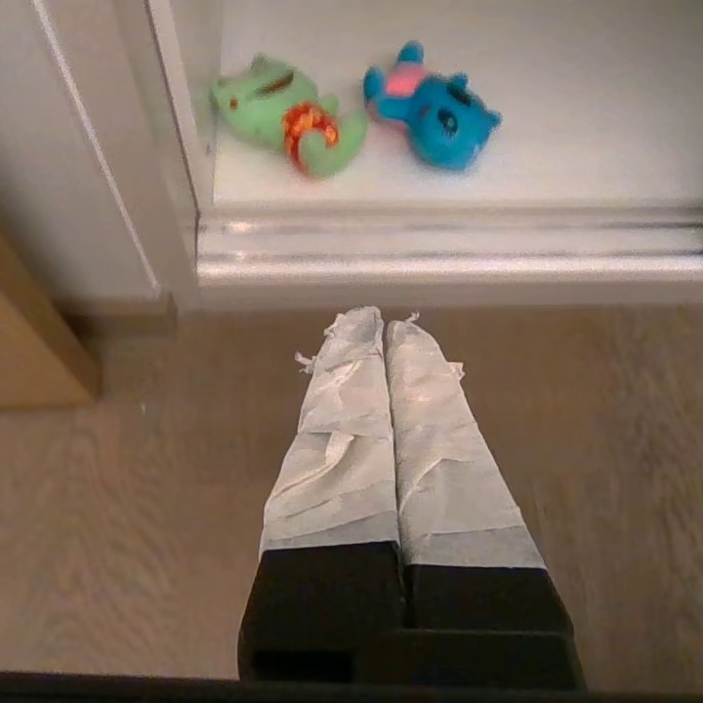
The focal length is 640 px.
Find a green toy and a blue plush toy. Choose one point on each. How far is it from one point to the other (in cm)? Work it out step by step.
Green toy: pixel (274, 108), depth ≈ 75.7 cm
Blue plush toy: pixel (418, 99), depth ≈ 76.0 cm
Gap across the image ≈ 17.3 cm
Depth gap = 76.0 - 75.7 = 0.3 cm
Straight-line distance = √(gap across the image² + depth gap²) = √(17.3² + 0.3²) = 17.3 cm
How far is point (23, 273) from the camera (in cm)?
55.3
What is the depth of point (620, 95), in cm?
87.6
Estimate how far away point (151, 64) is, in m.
0.543
